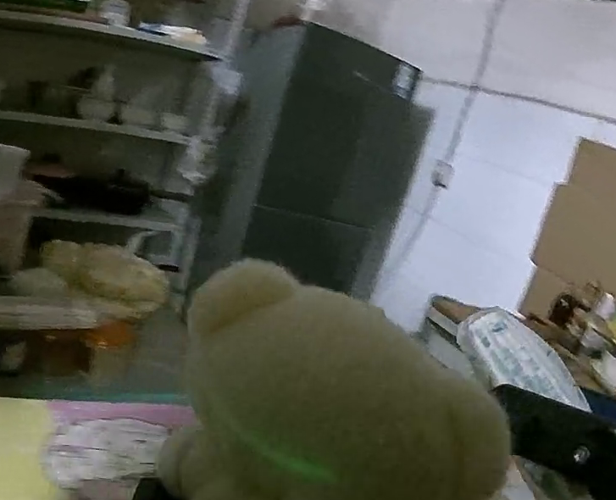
pixel (147,383) observed depth: 0.97 m
distant one of pixel (381,41), pixel (468,69): pixel (381,41)
pixel (251,145)/pixel (312,322) farther from lens: pixel (251,145)
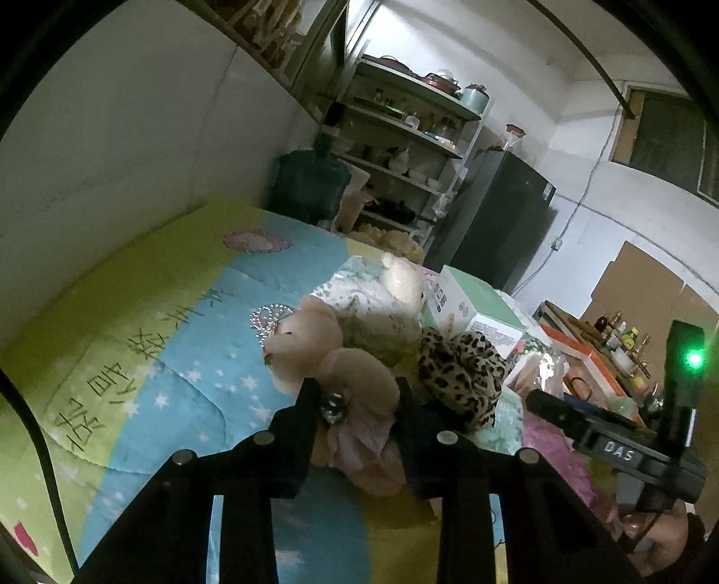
pixel (339,521) observed depth: 0.10 m
distant one of pixel (543,236), pixel (352,84): pixel (543,236)
pixel (183,409)/pixel (501,472) farther from lens: pixel (183,409)
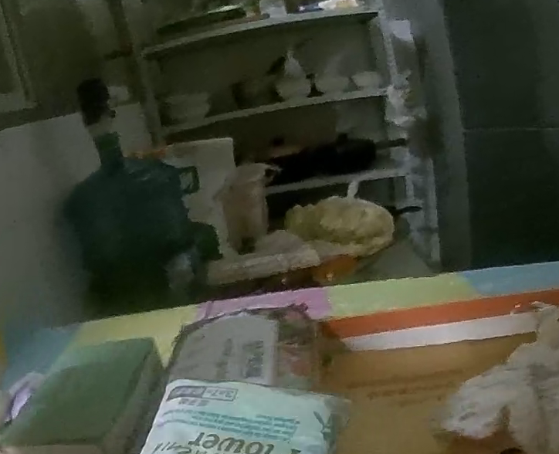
pixel (449,237) observed depth: 2.11 m
distant one of pixel (504,249), pixel (86,436): pixel (504,249)
pixel (329,115)/pixel (556,196) farther from lens: pixel (329,115)
